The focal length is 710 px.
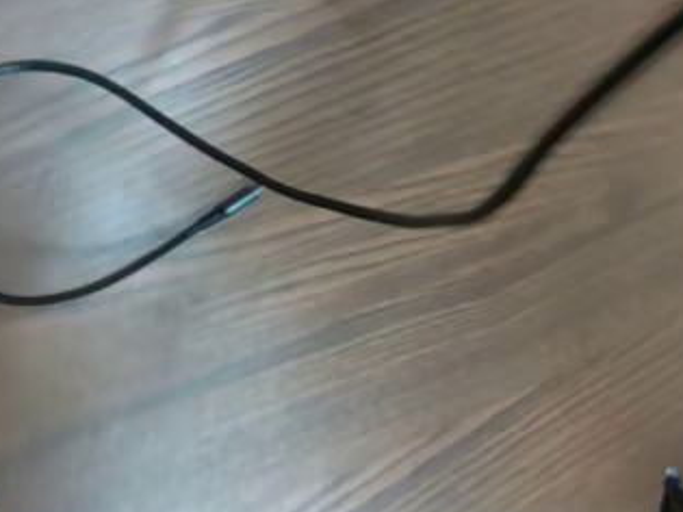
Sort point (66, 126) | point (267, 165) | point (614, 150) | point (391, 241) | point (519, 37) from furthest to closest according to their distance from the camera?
1. point (614, 150)
2. point (519, 37)
3. point (391, 241)
4. point (267, 165)
5. point (66, 126)

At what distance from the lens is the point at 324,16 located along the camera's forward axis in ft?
1.401

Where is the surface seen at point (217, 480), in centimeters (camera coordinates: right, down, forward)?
(-7.2, 13.1, 40.9)

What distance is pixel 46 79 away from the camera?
37.1 centimetres

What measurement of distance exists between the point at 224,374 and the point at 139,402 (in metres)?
0.050

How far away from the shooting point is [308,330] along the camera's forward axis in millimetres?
428

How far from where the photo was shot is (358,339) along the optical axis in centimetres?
44.0

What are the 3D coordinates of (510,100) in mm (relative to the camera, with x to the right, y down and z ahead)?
(113, -104, 476)

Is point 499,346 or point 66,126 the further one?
point 499,346

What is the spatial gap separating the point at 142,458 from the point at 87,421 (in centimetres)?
3.7

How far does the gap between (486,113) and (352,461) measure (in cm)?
24.1

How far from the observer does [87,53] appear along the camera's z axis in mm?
378

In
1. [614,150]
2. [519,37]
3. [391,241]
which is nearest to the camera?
[391,241]

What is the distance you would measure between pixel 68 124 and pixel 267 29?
126mm

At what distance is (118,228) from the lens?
38.6 centimetres

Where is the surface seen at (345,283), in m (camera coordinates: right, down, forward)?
(0.003, 0.017, 0.436)

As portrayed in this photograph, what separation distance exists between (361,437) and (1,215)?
0.245m

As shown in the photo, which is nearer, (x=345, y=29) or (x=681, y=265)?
(x=345, y=29)

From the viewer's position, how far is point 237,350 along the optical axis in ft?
1.351

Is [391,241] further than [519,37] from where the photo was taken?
No

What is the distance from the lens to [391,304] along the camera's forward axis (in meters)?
0.447

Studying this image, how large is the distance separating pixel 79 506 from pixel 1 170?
0.186 metres

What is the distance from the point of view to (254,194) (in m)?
0.413
